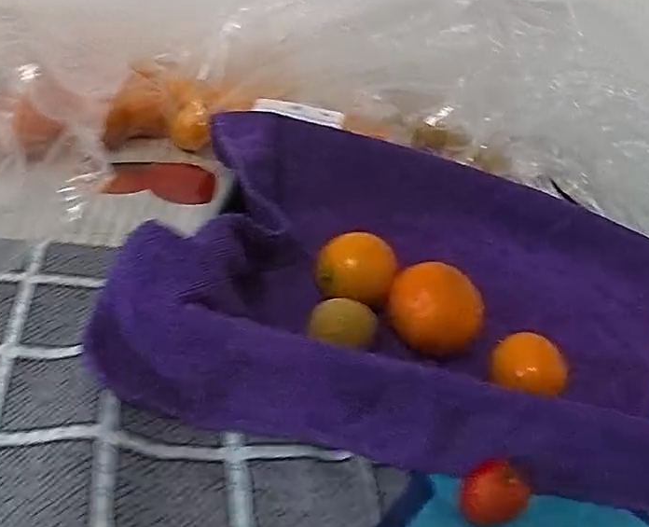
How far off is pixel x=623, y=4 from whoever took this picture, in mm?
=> 432 millimeters.
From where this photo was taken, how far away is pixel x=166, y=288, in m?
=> 0.171 meters.
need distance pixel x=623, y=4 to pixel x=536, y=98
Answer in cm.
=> 15.3 centimeters.
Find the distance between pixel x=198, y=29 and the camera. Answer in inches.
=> 16.1 inches.
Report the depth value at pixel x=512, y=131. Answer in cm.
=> 39.9 centimeters.
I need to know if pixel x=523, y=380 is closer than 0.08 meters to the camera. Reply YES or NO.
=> NO.
